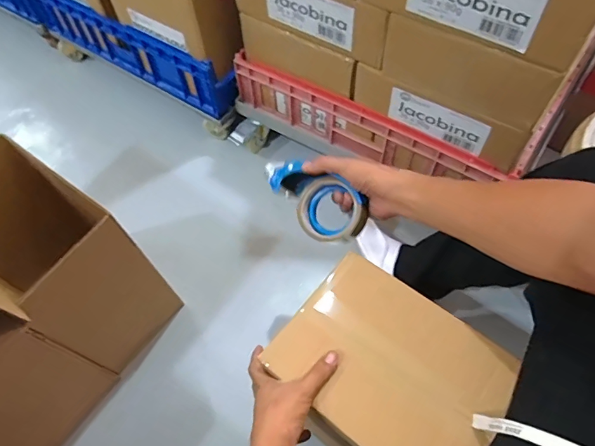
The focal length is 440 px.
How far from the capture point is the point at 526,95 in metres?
0.69

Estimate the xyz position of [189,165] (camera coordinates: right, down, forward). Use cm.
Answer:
(-29.2, -15.2, 118.5)

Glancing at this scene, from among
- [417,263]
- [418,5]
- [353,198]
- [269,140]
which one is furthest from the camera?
[269,140]

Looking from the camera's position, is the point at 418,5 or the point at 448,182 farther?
the point at 418,5

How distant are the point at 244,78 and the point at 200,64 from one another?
106mm

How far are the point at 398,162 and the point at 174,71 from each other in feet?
1.96

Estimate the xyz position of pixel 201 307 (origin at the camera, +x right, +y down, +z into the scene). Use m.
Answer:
(-0.218, 0.194, 0.969)

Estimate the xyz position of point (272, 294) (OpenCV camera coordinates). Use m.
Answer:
(-0.058, 0.166, 0.983)

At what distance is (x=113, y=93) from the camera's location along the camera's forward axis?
1.24m

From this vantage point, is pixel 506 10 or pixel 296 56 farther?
pixel 296 56

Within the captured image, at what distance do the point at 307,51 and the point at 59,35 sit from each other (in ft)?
2.87

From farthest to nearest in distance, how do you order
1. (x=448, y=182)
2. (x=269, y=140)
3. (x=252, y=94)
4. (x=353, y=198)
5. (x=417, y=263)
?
(x=269, y=140) > (x=252, y=94) > (x=417, y=263) > (x=353, y=198) > (x=448, y=182)

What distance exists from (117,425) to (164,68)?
0.85 meters

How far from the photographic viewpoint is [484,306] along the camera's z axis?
944 millimetres

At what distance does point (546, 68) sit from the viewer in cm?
64.9

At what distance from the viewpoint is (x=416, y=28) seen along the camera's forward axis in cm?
72.8

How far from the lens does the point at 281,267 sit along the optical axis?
3.272ft

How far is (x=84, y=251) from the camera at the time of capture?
2.178 feet

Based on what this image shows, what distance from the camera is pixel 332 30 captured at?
834 millimetres

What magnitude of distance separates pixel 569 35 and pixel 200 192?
890 millimetres

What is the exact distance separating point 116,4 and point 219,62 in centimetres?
29.3

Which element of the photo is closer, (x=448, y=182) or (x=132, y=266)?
(x=448, y=182)

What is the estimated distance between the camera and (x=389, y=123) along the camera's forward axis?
0.90 m
